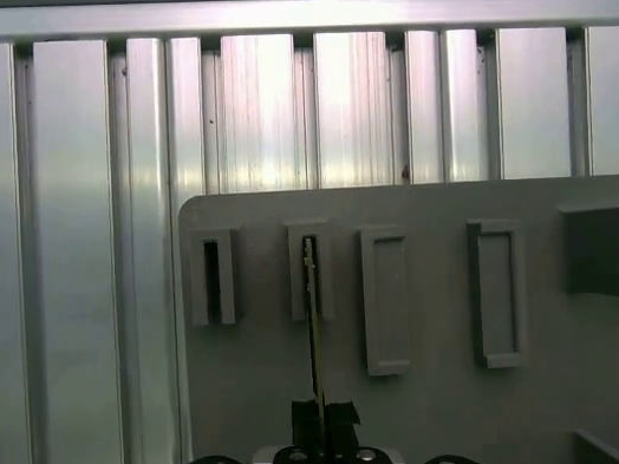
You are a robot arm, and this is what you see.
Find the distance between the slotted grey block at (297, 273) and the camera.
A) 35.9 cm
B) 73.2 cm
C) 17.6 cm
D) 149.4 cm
C
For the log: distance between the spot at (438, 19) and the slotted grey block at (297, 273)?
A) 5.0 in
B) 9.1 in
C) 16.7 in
A
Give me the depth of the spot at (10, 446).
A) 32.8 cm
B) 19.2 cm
B
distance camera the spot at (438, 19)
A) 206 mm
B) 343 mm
A
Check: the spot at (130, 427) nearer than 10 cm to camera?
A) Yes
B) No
B
